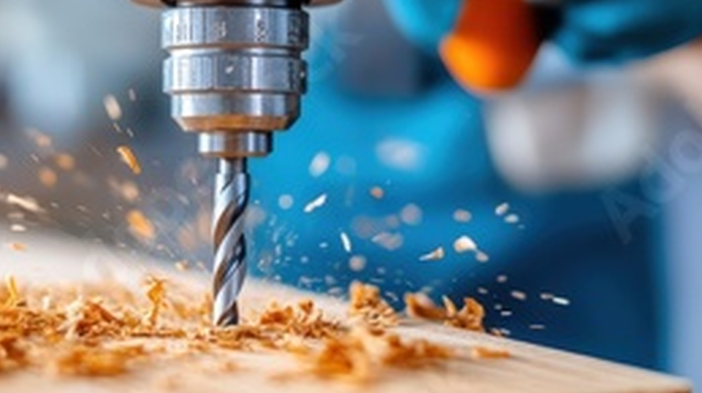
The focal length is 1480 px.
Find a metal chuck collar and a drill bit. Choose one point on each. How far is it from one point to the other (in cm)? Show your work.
Metal chuck collar: at (234, 69), depth ~ 33.2 cm
Drill bit: at (229, 239), depth ~ 36.2 cm
Difference in the image plane ~ 4.1 cm
Depth difference = 36.2 - 33.2 = 3.0 cm
Total distance = sqrt(difference in the image plane**2 + depth difference**2) = sqrt(4.1**2 + 3.0**2) = 5.1 cm
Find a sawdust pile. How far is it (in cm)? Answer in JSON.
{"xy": [52, 334], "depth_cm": 35.0}
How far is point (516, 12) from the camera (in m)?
0.490
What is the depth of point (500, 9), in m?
0.487
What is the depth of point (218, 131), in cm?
34.4
